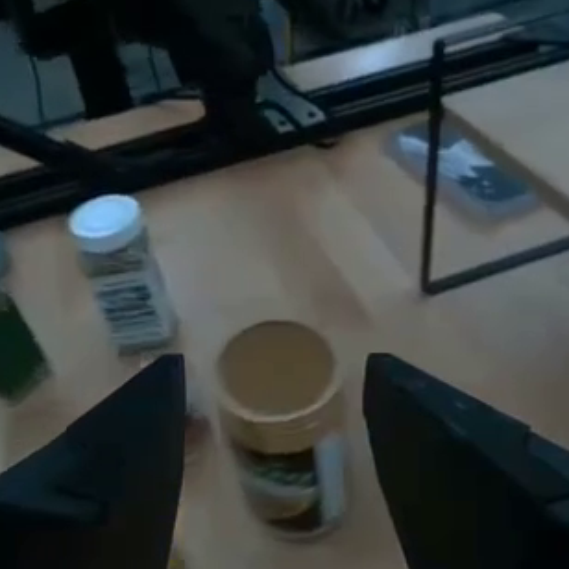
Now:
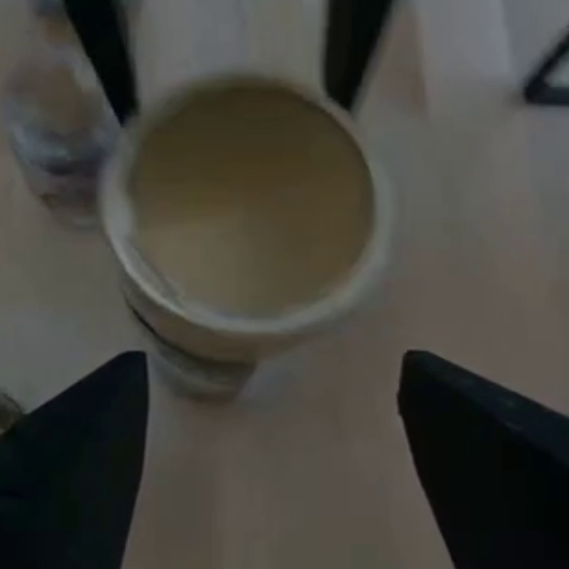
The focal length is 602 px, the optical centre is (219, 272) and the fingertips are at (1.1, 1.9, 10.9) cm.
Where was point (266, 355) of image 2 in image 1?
[315, 435]
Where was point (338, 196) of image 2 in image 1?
[316, 356]
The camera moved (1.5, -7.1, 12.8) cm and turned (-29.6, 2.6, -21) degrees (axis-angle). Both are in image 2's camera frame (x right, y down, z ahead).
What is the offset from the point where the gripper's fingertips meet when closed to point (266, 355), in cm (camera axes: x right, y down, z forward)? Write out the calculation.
Same point in image 1: (315, 435)
Lens distortion: small
Without the rotation = (315, 435) rotated by (29.6, -2.6, 21) degrees = (279, 142)
Disparity in y = 142 - 355 = -213 px
Pixels from centre = 142 - 272 = -130 px
Depth = (focal length * move down - pixels from centre * move ahead) / disparity = (602 * (-7.1) - (-130) * 12.8) / (-213) = (-4274.2 - (-1664)) / (-213) = -2610.2 / (-213) = 12.3 cm
Right of the camera = (x - centre x) * depth / focal length = (266 - 219) * 12.3 / 602 = 1.0 cm
Down from the camera = (y - centre y) * depth / focal length = (355 - 272) * 12.3 / 602 = 1.7 cm
From the fingertips = (right, down, depth) - fingertips = (1.0, 1.7, 12.3) - (1.1, 1.9, 10.9) = (-0.1, -0.2, 1.4) cm
If I closed now, would that point be between the fingertips? maybe
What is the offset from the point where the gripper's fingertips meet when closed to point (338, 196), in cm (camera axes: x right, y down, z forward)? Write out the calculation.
Same point in image 1: (316, 356)
Lens distortion: small
Without the rotation = (316, 356) rotated by (29.6, -2.6, 21) degrees = (313, 68)
Disparity in y = 68 - 196 = -128 px
Pixels from centre = 68 - 272 = -204 px
Depth = (focal length * move down - pixels from centre * move ahead) / disparity = (602 * (-7.1) - (-204) * 12.8) / (-128) = (-4274.2 - (-2611.2)) / (-128) = -1663 / (-128) = 13.0 cm
Right of the camera = (x - centre x) * depth / focal length = (338 - 219) * 13.0 / 602 = 2.6 cm
Down from the camera = (y - centre y) * depth / focal length = (196 - 272) * 13.0 / 602 = -1.6 cm
From the fingertips = (right, down, depth) - fingertips = (2.6, -1.6, 13.0) - (1.1, 1.9, 10.9) = (1.5, -3.5, 2.1) cm
If I closed now, would that point be between the fingertips? no
